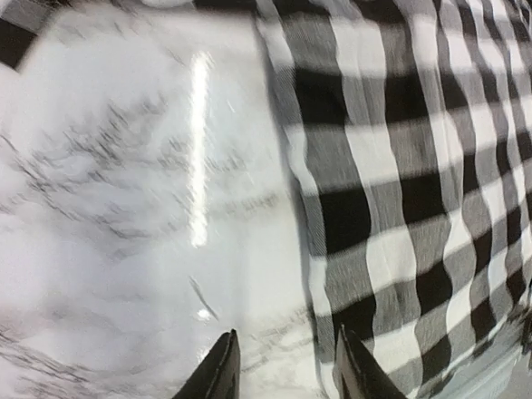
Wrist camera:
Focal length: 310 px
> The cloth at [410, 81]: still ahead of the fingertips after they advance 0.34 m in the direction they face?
no
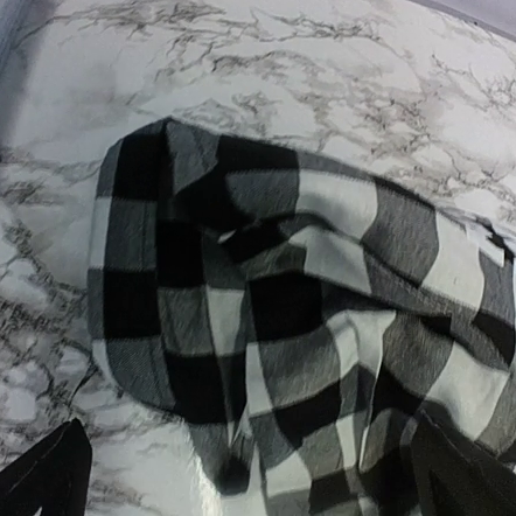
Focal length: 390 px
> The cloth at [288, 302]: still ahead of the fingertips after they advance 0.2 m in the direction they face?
no
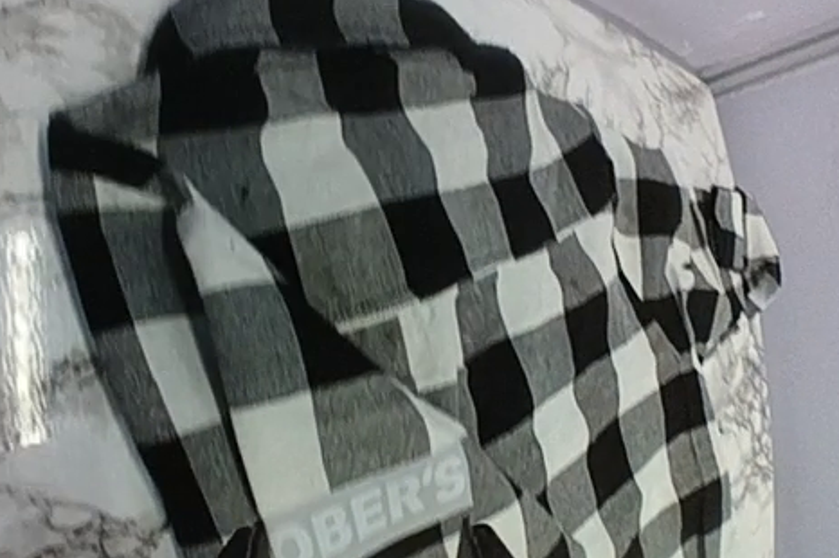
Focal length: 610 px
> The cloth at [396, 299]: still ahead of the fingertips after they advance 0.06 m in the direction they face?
yes
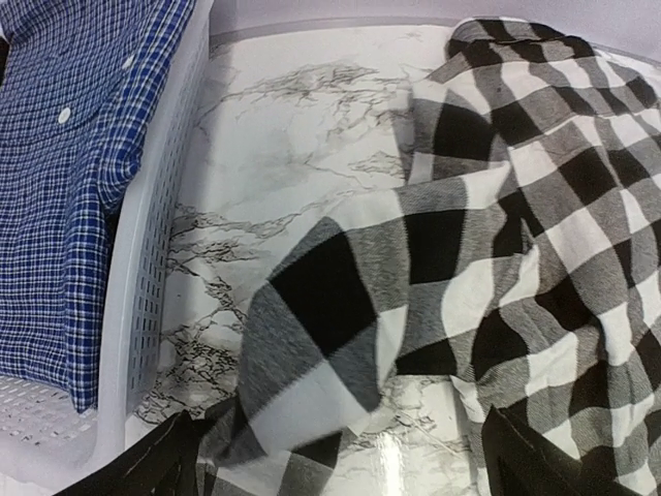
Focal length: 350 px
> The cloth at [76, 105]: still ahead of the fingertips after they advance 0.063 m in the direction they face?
yes
